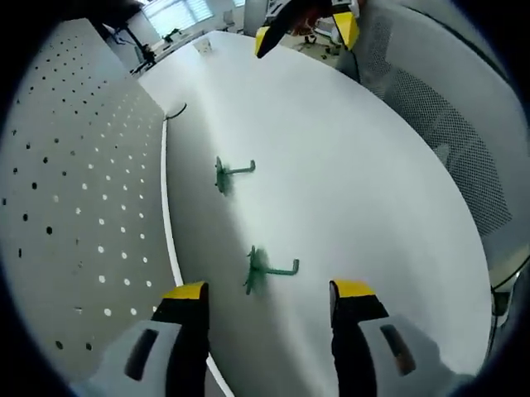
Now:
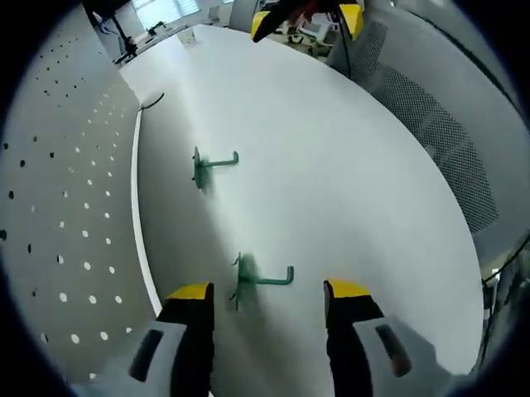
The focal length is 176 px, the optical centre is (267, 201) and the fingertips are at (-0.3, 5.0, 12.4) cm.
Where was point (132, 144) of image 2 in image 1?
[160, 153]
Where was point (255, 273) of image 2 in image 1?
[266, 264]
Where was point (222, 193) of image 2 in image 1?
[241, 196]
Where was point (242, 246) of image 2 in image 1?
[256, 240]
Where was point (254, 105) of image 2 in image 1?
[269, 114]
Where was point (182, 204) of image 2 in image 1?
[207, 206]
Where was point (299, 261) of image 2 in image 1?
[307, 256]
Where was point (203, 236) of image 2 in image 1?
[223, 232]
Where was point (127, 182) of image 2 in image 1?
[158, 188]
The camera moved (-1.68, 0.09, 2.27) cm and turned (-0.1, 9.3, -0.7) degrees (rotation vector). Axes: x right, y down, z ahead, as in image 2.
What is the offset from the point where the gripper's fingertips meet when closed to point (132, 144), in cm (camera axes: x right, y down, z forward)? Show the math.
In image 1: (160, 153)
Lens distortion: too large to triangulate
Depth ~ 19.6 cm
Right of the camera ~ -20.4 cm
Down from the camera ~ -8.7 cm
From the fingertips = (right, down, depth) - fingertips = (-20.4, -8.7, 19.6) - (-0.3, 5.0, 12.4) = (-20.1, -13.7, 7.2) cm
Would the fingertips close on that exact spot? no
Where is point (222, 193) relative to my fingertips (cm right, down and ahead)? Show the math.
In image 1: (241, 196)
Lens distortion: small
Without the rotation = (241, 196) rotated by (0.1, -9.3, 0.7) degrees = (211, 195)
Disparity in x = 211 - 222 = -11 px
Pixels from centre = 211 - 267 = -56 px
Depth = (focal length * move right - pixels from centre * move ahead) / disparity = (176 * (-1.68) - (-56) * 2.27) / (-11) = (-295.68 - (-127.12)) / (-11) = -168.56 / (-11) = 15.3 cm
Right of the camera = (x - centre x) * depth / focal length = (222 - 267) * 15.3 / 176 = -3.9 cm
Down from the camera = (y - centre y) * depth / focal length = (193 - 201) * 15.3 / 176 = -0.7 cm
From the fingertips = (right, down, depth) - fingertips = (-3.9, -0.7, 15.3) - (-0.3, 5.0, 12.4) = (-3.6, -5.7, 2.9) cm
Would the fingertips close on that exact spot? no
